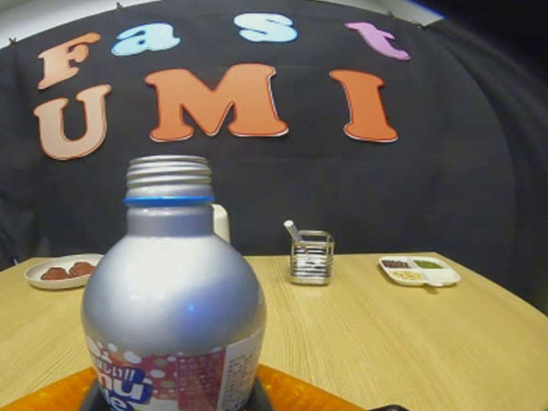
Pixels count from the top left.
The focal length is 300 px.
So how far away from us is the surface at <141, 174> in this picture in inches? Roughly is fine. Answer: 4 inches
Find the depth of the bottle @ <172, 316>. Give it in inches. Roughly is fine. Answer: 3 inches
From the camera's point of view, which is nearer: the divided dish @ <419, 270> or the surface at <375, 289>? Answer: the surface at <375, 289>
Work out how far the surface at <204, 321> is from the camera's viewpoint. Give it in inches. Roughly is fine. Answer: 3 inches
Estimate depth: the surface at <83, 207>. Give it in inches. Roughly is fine. Answer: 31 inches
Distance from camera: which is greater, the surface at <53, 218> or the surface at <25, 327>? Answer: the surface at <53, 218>
Quick one: depth of the surface at <230, 139> in inches? Roughly is fine. Answer: 31 inches
